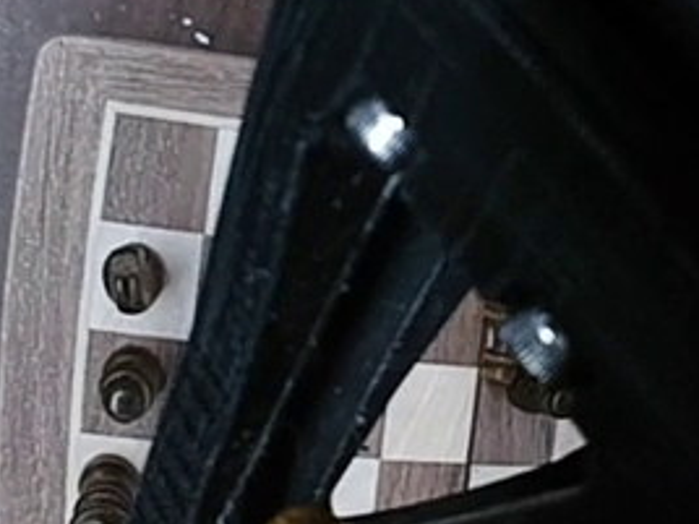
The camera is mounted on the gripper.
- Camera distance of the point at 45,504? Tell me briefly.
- The estimated depth of the point at 45,504 from the camera is 24.5 centimeters.
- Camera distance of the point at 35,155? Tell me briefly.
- The estimated depth of the point at 35,155 from the camera is 24.0 centimeters.
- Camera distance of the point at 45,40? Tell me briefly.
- The estimated depth of the point at 45,40 from the camera is 26.1 centimeters.
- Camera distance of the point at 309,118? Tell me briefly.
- The estimated depth of the point at 309,118 from the camera is 7.4 centimeters.
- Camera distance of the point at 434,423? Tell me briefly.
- The estimated depth of the point at 434,423 from the camera is 26.7 centimeters.
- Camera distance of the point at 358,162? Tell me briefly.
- The estimated depth of the point at 358,162 from the camera is 7.7 centimeters.
